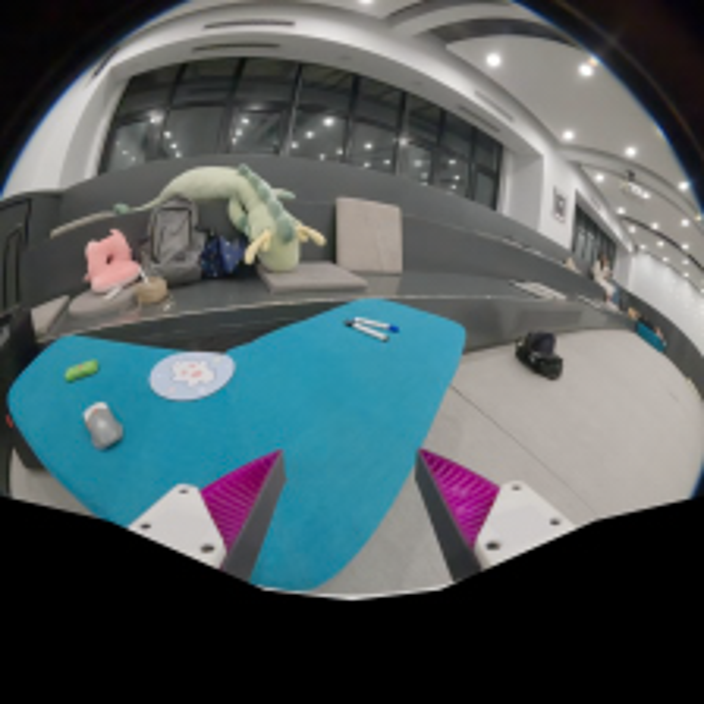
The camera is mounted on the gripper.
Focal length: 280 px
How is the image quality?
The scene is lit by indoor ceiling lights, but the fisheye image is somewhat soft and low in resolution.
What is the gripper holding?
nothing
If you measured straight from the black bag at pixel (542, 359) to the white round disc at pixel (190, 375) with a ruler, what would you get? Give it in m. Just the number.
2.067
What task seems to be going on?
unclear; perhaps tabletop object handling
